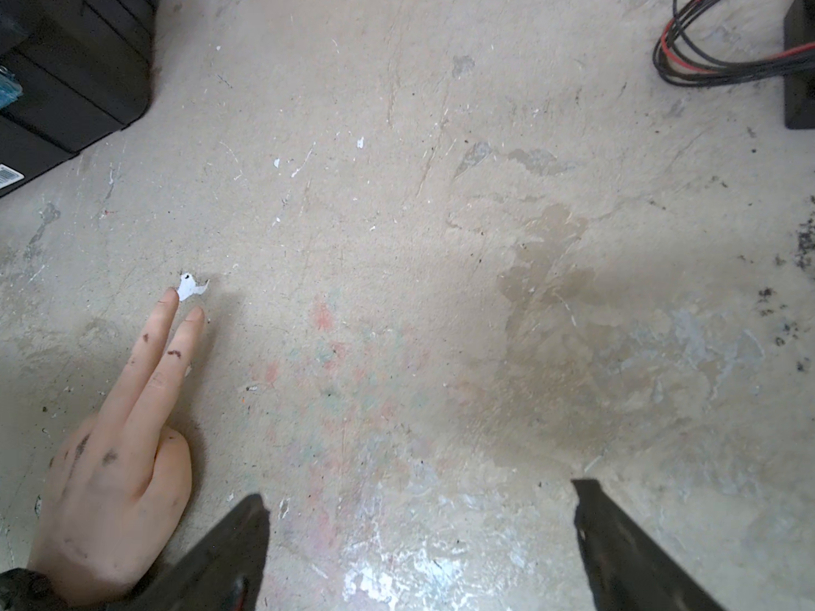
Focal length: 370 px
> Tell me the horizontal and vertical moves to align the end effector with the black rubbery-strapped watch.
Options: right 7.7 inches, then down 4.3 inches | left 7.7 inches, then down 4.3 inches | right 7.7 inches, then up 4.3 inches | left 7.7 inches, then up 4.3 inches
left 7.7 inches, then down 4.3 inches
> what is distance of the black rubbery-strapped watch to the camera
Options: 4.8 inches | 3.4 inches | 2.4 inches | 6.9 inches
6.9 inches
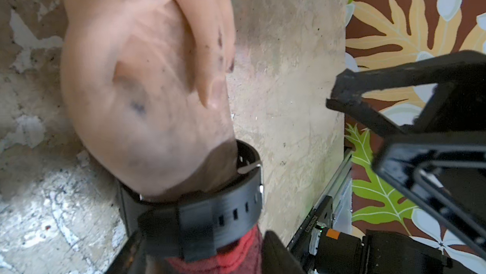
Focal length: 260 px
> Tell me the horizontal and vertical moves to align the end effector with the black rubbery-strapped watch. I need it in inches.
Left 0.2 inches, then up 0.0 inches.
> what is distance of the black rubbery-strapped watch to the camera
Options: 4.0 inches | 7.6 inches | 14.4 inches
4.0 inches
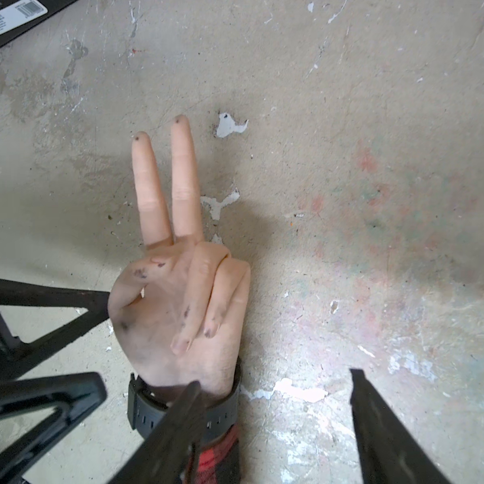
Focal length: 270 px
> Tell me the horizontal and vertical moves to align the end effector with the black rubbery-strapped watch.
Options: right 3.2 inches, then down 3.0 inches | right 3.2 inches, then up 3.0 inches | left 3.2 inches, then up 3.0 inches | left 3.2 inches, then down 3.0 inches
left 3.2 inches, then down 3.0 inches
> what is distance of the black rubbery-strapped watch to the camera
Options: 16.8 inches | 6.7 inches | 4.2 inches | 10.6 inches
6.7 inches
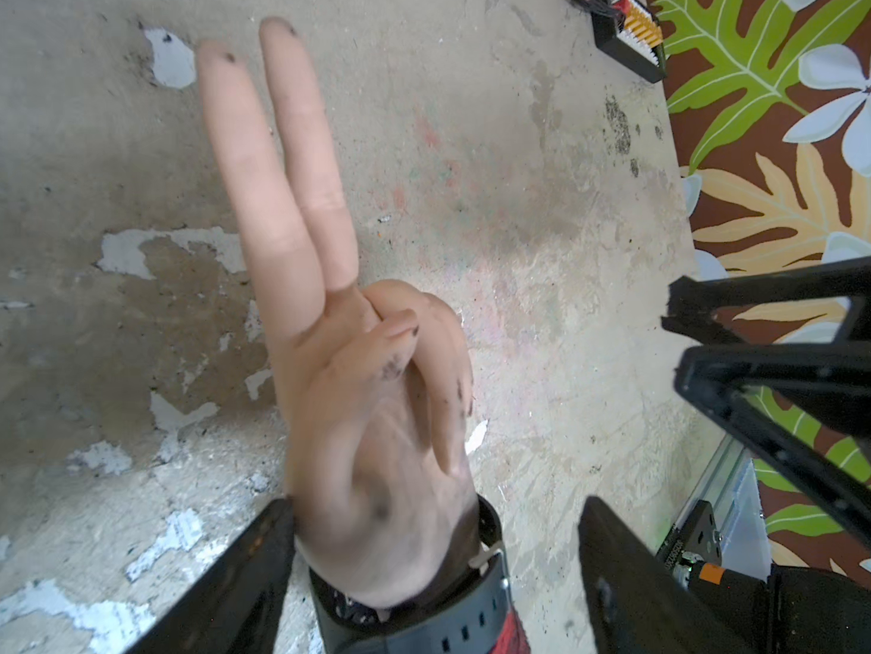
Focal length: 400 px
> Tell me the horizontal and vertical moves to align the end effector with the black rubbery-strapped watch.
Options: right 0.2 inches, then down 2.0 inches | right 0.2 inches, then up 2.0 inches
right 0.2 inches, then down 2.0 inches
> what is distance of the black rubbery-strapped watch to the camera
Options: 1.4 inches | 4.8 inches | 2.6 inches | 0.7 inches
4.8 inches
